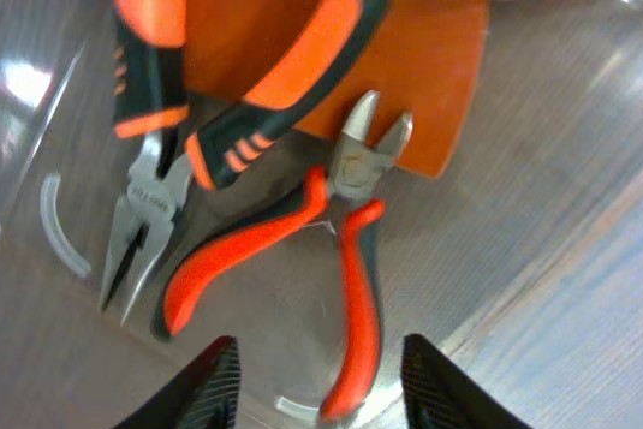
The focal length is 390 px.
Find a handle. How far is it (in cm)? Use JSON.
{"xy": [227, 144], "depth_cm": 9.6}
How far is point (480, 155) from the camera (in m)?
0.12
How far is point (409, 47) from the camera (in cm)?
10.2
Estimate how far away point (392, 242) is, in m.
0.13
